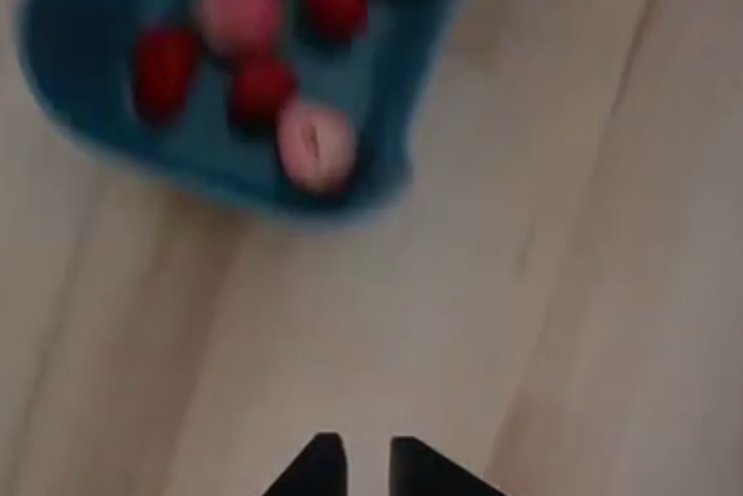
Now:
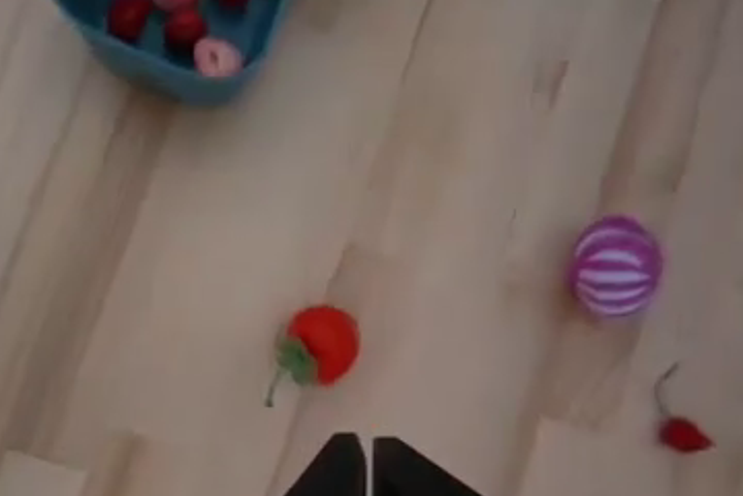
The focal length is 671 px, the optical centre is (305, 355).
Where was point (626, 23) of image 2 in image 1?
out of view
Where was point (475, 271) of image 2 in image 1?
[700, 437]
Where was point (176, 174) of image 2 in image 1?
[251, 322]
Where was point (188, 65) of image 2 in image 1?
[267, 147]
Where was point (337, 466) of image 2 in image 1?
on the gripper
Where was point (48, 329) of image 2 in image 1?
out of view
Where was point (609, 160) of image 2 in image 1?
out of view
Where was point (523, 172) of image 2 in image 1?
out of view
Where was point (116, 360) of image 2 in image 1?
out of view
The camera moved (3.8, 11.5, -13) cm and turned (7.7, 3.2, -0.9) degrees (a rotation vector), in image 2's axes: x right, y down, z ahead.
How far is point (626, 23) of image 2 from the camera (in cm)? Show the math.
In image 1: out of view, so can't triangulate
Estimated depth ≈ 40.6 cm
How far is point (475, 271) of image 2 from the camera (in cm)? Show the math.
In image 1: (700, 437)
Lens distortion: small
Corrected for the turn = (700, 437) rotated by (-7.7, -3.2, 0.9) degrees = (658, 533)
Disparity in y = 533 - 271 = 262 px
Pixels from centre = 533 - 355 = 178 px
Depth = (focal length · move down - pixels from centre · move ahead) / disparity = (671 · 11.5 - 178 · (-13)) / 262 = (7716.5 - (-2314)) / 262 = 10030.5 / 262 = 38.3 cm
